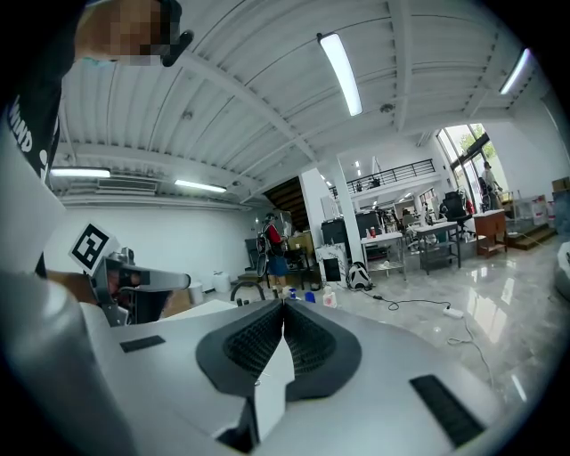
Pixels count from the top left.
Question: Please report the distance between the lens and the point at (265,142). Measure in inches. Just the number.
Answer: 87

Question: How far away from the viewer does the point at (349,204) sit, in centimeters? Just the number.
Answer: 254

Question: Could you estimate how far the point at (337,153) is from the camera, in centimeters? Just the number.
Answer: 256

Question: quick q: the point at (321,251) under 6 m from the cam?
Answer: yes

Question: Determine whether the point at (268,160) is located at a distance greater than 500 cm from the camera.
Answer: no

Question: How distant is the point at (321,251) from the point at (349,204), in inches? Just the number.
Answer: 44

